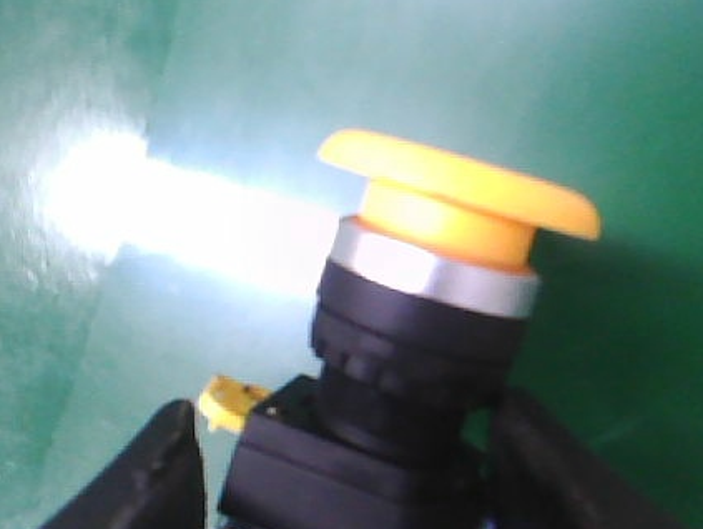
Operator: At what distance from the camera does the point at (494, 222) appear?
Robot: 0.107 metres
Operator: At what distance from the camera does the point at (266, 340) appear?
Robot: 0.176 metres
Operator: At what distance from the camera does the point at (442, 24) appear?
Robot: 0.172 metres
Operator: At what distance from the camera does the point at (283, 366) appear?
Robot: 0.176 metres
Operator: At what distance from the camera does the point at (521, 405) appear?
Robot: 0.112 metres
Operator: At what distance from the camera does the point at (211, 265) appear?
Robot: 0.178 metres
